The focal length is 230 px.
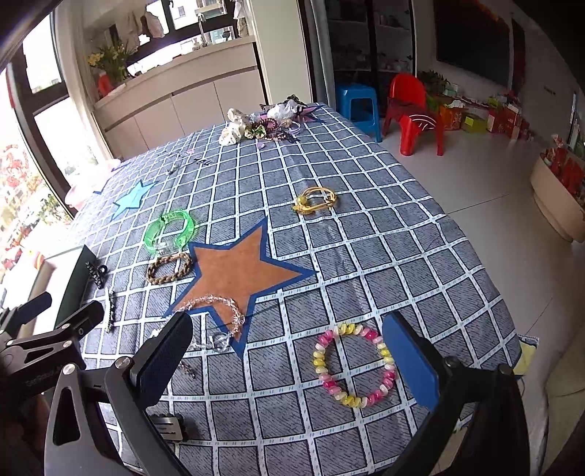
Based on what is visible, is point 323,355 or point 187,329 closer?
point 187,329

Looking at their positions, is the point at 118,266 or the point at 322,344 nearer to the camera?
the point at 322,344

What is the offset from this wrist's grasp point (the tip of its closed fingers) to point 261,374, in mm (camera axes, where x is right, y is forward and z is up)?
(-21, 34, -65)

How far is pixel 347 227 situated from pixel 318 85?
132.5 centimetres

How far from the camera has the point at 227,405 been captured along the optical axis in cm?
14.9

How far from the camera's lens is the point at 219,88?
3.596 ft

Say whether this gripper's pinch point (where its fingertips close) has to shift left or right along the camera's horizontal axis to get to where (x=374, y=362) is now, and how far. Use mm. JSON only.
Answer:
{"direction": "right", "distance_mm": 70}

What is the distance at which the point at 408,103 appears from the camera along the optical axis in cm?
120.1

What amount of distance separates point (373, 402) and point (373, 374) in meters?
0.024

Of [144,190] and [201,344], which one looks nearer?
[201,344]

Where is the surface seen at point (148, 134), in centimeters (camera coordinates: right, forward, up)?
(-93.7, 116.9, 78.6)

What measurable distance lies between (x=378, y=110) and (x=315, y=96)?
2.026 feet

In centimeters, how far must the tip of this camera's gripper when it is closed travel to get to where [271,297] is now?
7.9

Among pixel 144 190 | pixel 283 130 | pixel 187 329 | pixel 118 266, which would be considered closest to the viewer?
pixel 187 329

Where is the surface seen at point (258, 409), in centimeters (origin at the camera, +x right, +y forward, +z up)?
(-2.2, 14.5, -12.6)

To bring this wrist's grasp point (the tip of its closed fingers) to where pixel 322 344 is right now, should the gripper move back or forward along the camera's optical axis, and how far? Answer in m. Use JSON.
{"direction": "forward", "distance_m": 0.039}

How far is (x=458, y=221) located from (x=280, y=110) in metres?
1.045

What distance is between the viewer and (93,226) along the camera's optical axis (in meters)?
0.358

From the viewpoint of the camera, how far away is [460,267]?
0.188 meters

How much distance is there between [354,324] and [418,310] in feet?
0.212

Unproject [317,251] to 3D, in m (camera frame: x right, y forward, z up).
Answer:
(0.032, 0.234, -0.001)

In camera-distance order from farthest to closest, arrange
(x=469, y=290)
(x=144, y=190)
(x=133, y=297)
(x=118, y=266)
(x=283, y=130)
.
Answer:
(x=283, y=130)
(x=144, y=190)
(x=118, y=266)
(x=133, y=297)
(x=469, y=290)

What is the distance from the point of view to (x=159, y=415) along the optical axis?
0.456ft

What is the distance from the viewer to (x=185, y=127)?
1.234 metres

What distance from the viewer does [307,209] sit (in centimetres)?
26.8

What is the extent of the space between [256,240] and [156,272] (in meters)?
0.135

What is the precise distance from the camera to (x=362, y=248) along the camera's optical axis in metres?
0.226
